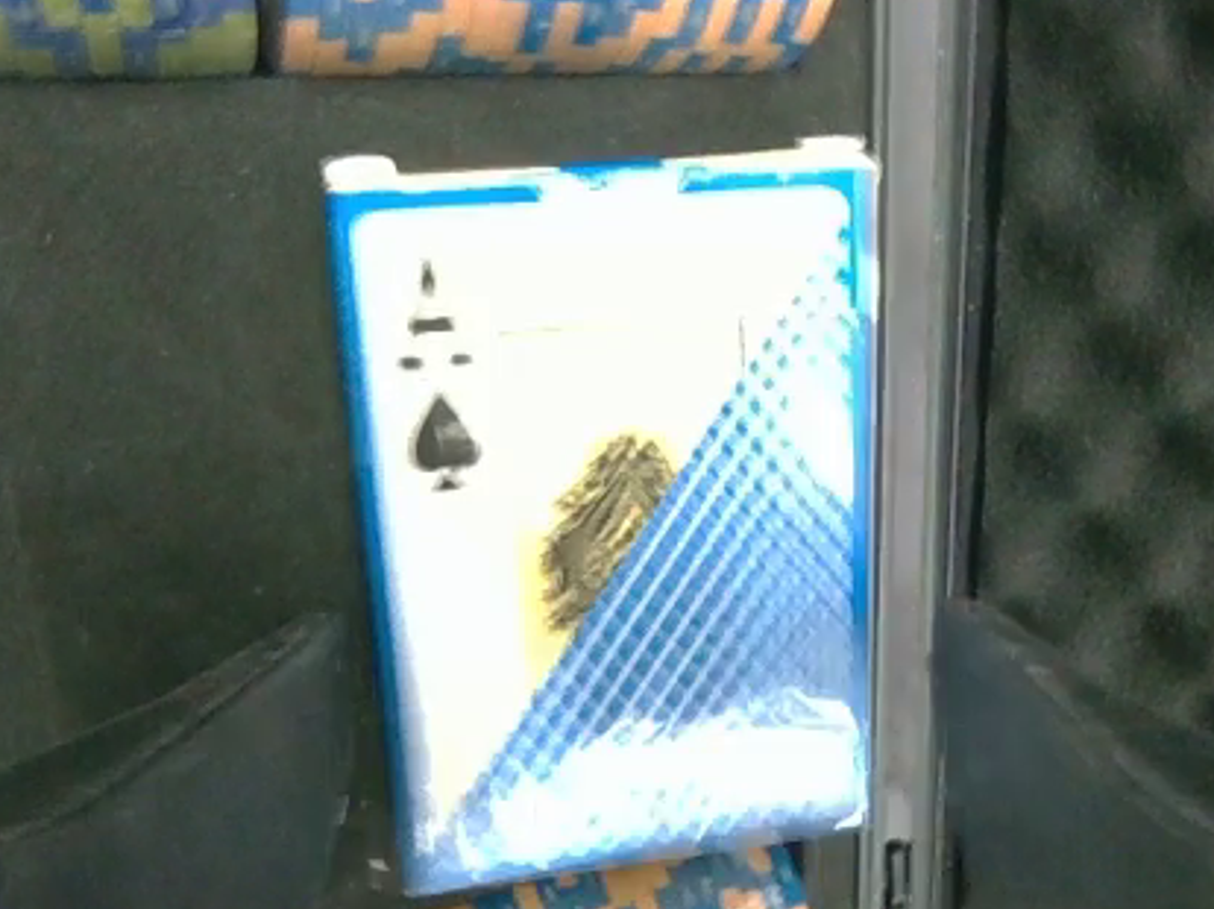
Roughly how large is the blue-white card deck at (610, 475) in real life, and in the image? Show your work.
Actual size ~ 9.5 cm
Edge pixels: (599, 167), (625, 859)
Apparent size = sqrt((625 - 599)**2 + (859 - 167)**2) = 692 px
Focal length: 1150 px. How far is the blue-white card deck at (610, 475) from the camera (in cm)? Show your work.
Distance = focal length * actual size / apparent size = 1150 * 9.5 / 692 = 15.8 cm
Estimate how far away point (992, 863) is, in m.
0.116
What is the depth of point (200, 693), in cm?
11.1
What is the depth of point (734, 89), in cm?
15.6
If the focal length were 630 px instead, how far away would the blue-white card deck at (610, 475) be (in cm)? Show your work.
Distance = focal length * actual size / apparent size = 630 * 9.5 / 692 = 8.6 cm
